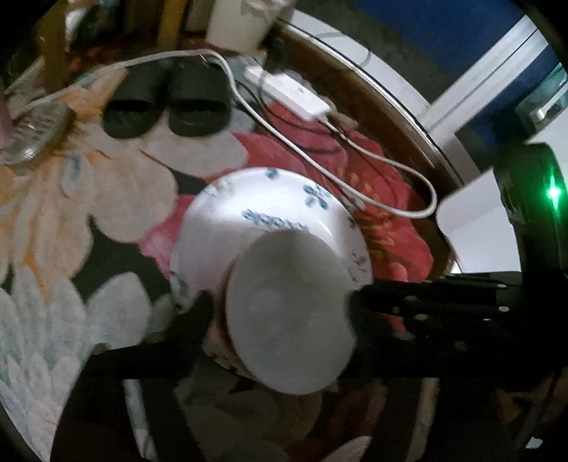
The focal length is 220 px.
is the spot at pixel column 246, row 297 closer than 2 in to the camera
Answer yes or no. No.
is the spot at pixel column 358, row 90 closer than 7 in to the camera
Answer yes or no. No.
is the spot at pixel column 168, row 242 closer than 3 in to the camera
Answer yes or no. No.
is the spot at pixel column 188, row 272 closer than 3.7 in to the camera
Answer yes or no. No.
is the spot at pixel column 340, row 298 closer than 10 in to the camera
Answer yes or no. Yes.
is the spot at pixel column 276, row 122 closer than 26 in to the camera
Answer yes or no. Yes.
Estimate how far from the lens the spot at pixel column 287, row 254 is. Give it in inches. 5.2
